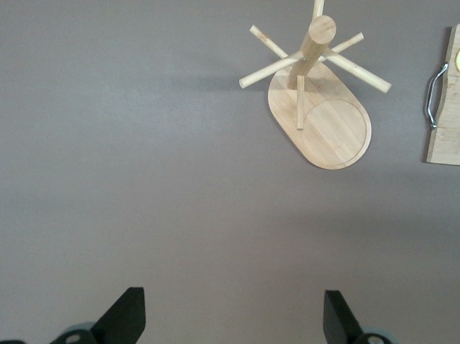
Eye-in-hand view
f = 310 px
(1) How far is the bamboo post at (320, 34) in front of your fingers, counting only the direction they point (cm)? Round it.
Solution: 13
(2) you need to point at the bamboo post at (320, 34) - up or down in your camera picture?
Solution: up
(3) Which side would I find the bamboo post at (320, 34) on relative to my fingers, left or right?
Solution: right
